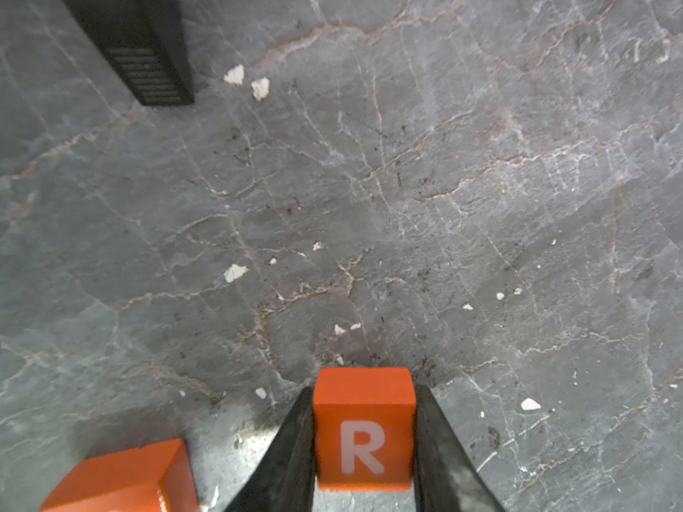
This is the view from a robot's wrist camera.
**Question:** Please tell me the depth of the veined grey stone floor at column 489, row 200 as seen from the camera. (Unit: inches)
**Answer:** It's 3.8 in away.

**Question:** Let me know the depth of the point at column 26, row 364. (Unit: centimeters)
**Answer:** About 8.9 cm.

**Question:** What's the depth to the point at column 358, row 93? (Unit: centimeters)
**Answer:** It's about 8.6 cm away.

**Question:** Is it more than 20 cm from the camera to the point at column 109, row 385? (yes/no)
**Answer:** No

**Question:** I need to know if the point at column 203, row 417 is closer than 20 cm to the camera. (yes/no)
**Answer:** Yes

